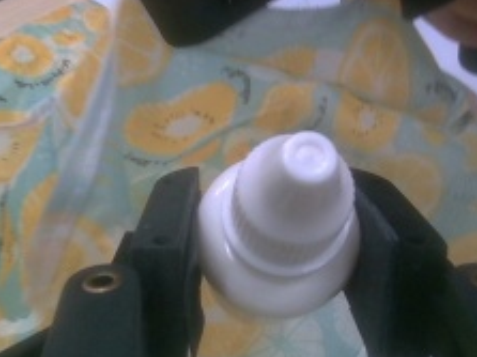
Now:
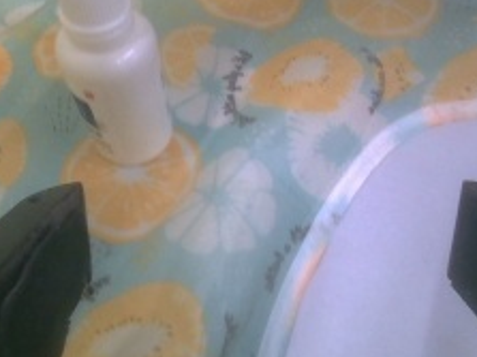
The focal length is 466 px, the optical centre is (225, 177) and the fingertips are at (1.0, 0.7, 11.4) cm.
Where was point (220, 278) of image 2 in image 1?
out of view
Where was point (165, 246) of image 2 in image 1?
out of view
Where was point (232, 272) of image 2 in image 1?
out of view
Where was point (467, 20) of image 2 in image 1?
[462, 207]
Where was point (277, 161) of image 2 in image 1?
[325, 320]
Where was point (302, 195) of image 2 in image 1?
[343, 347]
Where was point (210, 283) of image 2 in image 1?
out of view
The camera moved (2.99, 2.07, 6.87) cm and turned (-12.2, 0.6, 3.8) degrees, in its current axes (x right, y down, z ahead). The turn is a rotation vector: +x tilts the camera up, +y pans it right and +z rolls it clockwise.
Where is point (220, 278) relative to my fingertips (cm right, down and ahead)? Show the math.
Same point in image 1: out of view, so can't triangulate
Estimated depth ≈ 14.2 cm
Right of the camera = (x - centre x) * depth / focal length = (220 - 225) * 14.2 / 466 = -0.2 cm
Down from the camera = (y - centre y) * depth / focal length = (278 - 177) * 14.2 / 466 = 3.1 cm
Offset = (right, down, depth) - fingertips = (-0.2, 3.1, 14.2) - (1.0, 0.7, 11.4) = (-1.2, 2.4, 2.8) cm
Would the fingertips close on that exact spot? no
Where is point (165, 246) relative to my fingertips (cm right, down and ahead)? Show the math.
Same point in image 1: out of view, so can't triangulate
Estimated depth ≈ 14.9 cm
Right of the camera = (x - centre x) * depth / focal length = (165 - 225) * 14.9 / 466 = -1.9 cm
Down from the camera = (y - centre y) * depth / focal length = (246 - 177) * 14.9 / 466 = 2.2 cm
Offset = (right, down, depth) - fingertips = (-1.9, 2.2, 14.9) - (1.0, 0.7, 11.4) = (-2.9, 1.5, 3.5) cm
Would the fingertips close on that exact spot? no
